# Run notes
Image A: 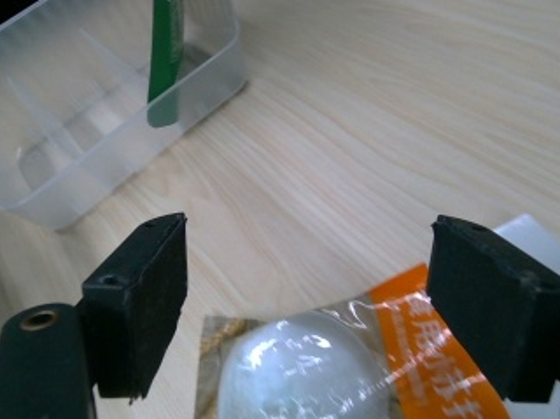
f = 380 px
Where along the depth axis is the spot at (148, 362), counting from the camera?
2.8 inches.
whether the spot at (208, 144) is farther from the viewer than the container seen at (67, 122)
No.
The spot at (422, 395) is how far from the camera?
6.2 inches.
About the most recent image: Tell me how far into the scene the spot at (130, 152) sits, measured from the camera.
11.5 inches.
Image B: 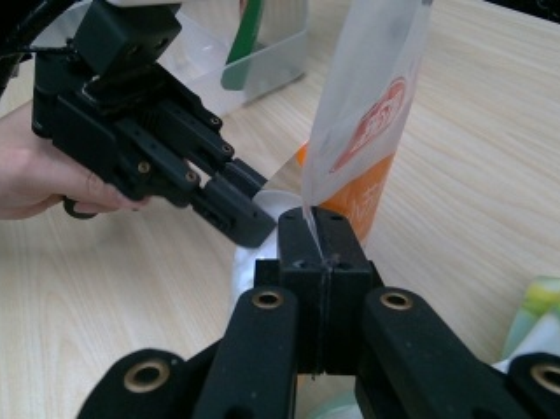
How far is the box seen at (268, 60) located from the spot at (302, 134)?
3.1 inches.
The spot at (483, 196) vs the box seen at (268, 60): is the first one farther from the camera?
No.
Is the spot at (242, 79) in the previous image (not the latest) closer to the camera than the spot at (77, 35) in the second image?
No.
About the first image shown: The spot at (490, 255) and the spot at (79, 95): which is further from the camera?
The spot at (79, 95).
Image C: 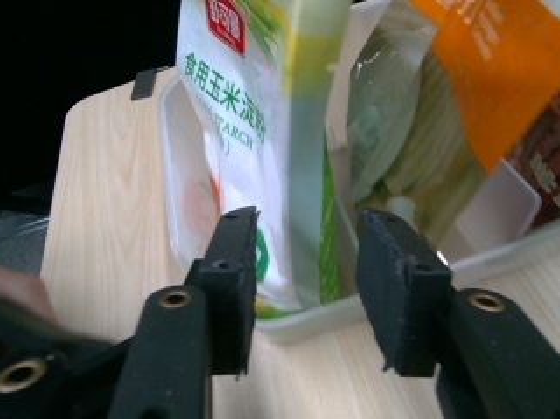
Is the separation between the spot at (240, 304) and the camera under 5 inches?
Yes.
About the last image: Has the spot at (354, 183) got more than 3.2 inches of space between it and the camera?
Yes.
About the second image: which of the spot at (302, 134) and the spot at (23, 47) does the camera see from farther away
The spot at (302, 134).
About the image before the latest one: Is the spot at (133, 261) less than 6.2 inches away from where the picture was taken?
No.
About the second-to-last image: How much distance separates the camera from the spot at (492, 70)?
14.2 inches.
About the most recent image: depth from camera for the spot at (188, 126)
8.5 inches.
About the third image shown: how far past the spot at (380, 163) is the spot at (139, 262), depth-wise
3.5 inches.
